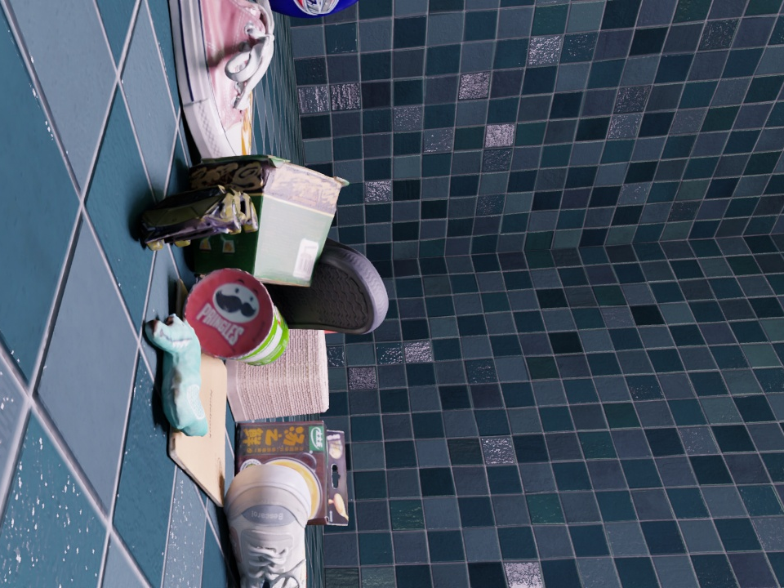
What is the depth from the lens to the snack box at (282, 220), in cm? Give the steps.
Edges: (189, 182), (348, 182)
True span parallel to the image plane: about 14.6 cm
Span in the image = 348 - 189 = 159 px
Focal length: about 750 px
Depth = focal length * true span / span in the image = 750 * 14.6 / 159 = 68.9 cm
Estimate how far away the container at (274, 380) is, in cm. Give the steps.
Edges: (227, 375), (328, 375)
True span parallel to the image plane: about 11.7 cm
Span in the image = 328 - 227 = 101 px
Depth = focal length * true span / span in the image = 750 * 11.7 / 101 = 86.9 cm
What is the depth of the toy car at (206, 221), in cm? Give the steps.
Edges: (139, 230), (254, 206)
True span parallel to the image plane: about 8.8 cm
Span in the image = sqrt((254 - 139)^2 + (230 - 206)^2) = 117 px
Depth = focal length * true span / span in the image = 750 * 8.8 / 117 = 56.4 cm
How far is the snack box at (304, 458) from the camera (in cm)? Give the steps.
Edges: (236, 472), (347, 472)
True span parallel to the image plane: about 12.8 cm
Span in the image = 347 - 236 = 111 px
Depth = focal length * true span / span in the image = 750 * 12.8 / 111 = 86.5 cm
